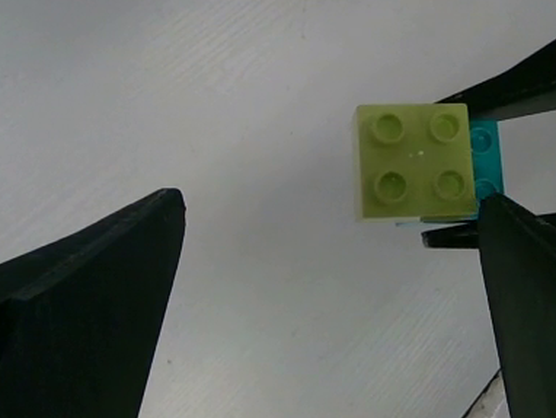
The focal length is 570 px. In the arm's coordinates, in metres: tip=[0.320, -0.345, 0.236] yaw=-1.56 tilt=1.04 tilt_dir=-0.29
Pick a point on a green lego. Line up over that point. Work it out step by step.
Green lego: pixel (414, 147)
Where the gripper would land: (180, 192)
Error right in the picture ≈ 0.022 m
Error up in the picture ≈ 0.015 m
Picture right, in the arm's axes = (cos(yaw), sin(yaw)) = (cos(-1.56), sin(-1.56)) = (0.011, -1.000)
Picture up, in the arm's axes = (-sin(yaw), cos(yaw)) = (1.000, 0.011)
Move = error right × picture right + error up × picture up = 0.022 × (0.011, -1.000) + 0.015 × (1.000, 0.011) = (0.015, -0.022) m
Target = tip + move = (0.320, -0.345) + (0.015, -0.022) = (0.335, -0.367) m
Length of the move = √(0.015² + (-0.022)²) = 0.027 m
Lined up before moving (within 0.02 m)? 0.027 ≥ 0.02, so no
